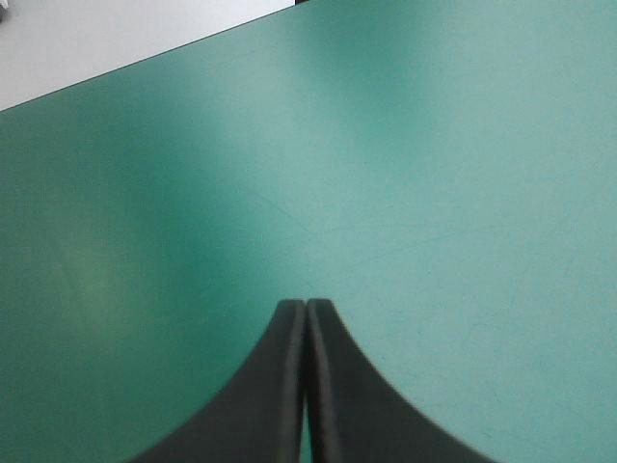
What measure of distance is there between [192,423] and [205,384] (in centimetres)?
40.9

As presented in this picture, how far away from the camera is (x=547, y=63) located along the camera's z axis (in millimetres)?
560

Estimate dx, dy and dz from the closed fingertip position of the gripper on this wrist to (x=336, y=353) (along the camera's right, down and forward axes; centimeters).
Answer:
(0.4, -0.4, -3.1)

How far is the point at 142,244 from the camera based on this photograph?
1.701ft

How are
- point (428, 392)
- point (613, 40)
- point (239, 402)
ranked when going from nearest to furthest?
point (239, 402) < point (428, 392) < point (613, 40)

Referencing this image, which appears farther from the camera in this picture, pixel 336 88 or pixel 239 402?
pixel 336 88

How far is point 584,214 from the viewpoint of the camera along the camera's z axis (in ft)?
1.56

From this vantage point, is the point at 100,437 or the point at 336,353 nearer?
the point at 336,353

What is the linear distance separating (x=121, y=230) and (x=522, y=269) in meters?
0.42

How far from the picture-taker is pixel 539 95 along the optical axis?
541mm

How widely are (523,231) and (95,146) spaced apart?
49.4cm

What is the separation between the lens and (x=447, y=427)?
0.41 metres

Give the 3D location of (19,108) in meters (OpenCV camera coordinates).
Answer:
(-0.371, -0.130, 0.628)

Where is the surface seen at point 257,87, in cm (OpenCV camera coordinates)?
(-5.8, -15.1, 59.7)

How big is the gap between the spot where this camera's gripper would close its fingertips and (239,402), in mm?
48

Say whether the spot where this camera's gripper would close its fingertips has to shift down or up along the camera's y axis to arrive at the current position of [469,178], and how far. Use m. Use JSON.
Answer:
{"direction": "up", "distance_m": 0.062}

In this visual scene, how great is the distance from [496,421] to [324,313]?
1.220 feet

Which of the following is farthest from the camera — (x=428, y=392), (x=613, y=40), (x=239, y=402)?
(x=613, y=40)

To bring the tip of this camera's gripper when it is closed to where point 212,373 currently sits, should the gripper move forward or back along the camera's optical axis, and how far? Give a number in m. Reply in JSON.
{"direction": "forward", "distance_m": 0.330}

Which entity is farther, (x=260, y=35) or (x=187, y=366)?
(x=260, y=35)

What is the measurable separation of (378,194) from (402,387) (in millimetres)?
194

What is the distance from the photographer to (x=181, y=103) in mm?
599

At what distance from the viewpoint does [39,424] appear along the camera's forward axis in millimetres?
449

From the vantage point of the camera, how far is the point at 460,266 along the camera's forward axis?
466 millimetres

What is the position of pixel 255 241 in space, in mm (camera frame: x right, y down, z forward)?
(-52, 36, 504)

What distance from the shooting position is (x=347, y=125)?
1.820 feet

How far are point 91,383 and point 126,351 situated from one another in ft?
0.14
